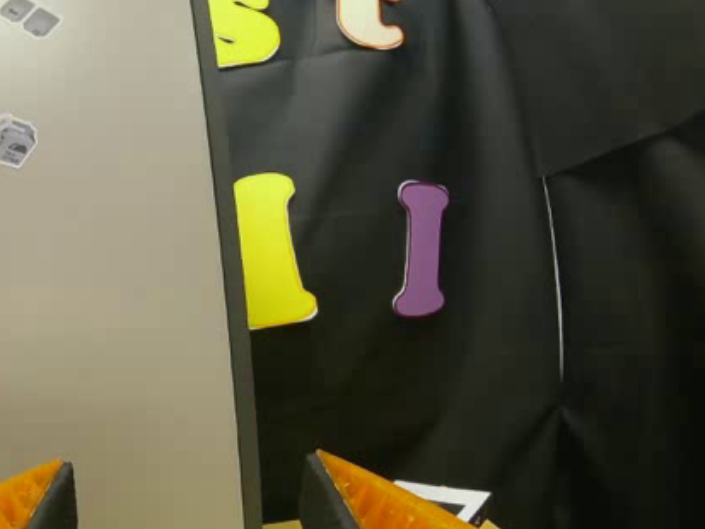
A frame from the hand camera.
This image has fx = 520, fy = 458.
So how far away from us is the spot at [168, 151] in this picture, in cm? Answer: 34.7
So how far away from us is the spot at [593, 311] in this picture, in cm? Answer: 94.2
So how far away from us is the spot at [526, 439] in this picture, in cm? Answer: 99.9
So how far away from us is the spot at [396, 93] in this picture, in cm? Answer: 94.2
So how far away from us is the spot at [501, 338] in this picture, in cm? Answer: 98.5
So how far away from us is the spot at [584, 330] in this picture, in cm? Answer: 96.5
